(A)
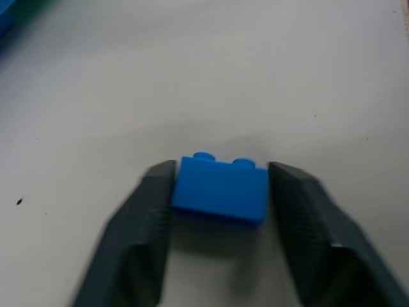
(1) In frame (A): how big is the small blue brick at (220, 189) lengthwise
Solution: In the real world, the longest dimension of the small blue brick at (220, 189) is about 32 mm.
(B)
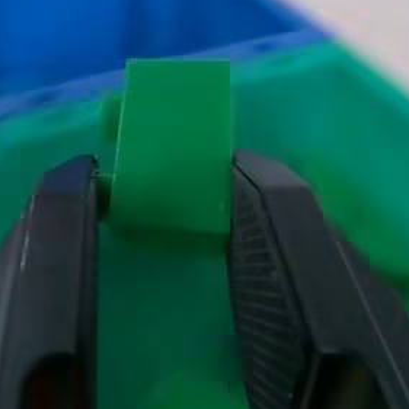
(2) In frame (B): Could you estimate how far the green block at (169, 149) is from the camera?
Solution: The estimated depth of the green block at (169, 149) from the camera is 93 mm.
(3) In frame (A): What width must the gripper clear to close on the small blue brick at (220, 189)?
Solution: From the image, the width of the small blue brick at (220, 189) is estimated at 20 mm.
